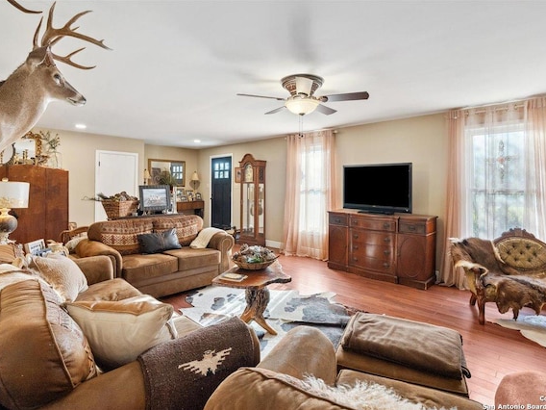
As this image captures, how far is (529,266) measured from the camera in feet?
10.2

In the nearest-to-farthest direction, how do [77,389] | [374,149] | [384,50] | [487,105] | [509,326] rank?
1. [77,389]
2. [384,50]
3. [509,326]
4. [487,105]
5. [374,149]

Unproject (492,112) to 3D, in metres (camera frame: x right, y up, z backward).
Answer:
(2.75, 1.16, -3.62)

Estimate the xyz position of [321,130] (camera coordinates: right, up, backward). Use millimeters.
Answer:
(900, 1367, -5452)

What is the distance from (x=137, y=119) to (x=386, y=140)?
13.0 ft

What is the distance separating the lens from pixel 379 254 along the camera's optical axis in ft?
13.9

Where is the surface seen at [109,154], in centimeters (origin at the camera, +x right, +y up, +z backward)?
(-341, 105, -641)

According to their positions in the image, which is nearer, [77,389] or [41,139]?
[77,389]

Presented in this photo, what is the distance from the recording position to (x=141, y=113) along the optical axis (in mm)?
4441

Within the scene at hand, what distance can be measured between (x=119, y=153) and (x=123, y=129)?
3.36 ft

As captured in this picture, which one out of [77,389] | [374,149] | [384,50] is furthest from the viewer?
[374,149]

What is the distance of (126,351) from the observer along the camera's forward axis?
3.57 ft

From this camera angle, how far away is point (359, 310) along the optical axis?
319 centimetres

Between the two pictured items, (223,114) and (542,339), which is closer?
(542,339)

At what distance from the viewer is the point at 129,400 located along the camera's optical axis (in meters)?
0.91

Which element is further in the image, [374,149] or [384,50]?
[374,149]

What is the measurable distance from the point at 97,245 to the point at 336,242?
10.7ft

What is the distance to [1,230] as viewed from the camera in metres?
2.81

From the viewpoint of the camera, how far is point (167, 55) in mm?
2510

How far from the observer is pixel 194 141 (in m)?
7.12

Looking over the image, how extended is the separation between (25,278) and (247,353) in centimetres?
119

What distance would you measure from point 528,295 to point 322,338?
2491 millimetres

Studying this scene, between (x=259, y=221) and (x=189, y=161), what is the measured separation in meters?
3.00
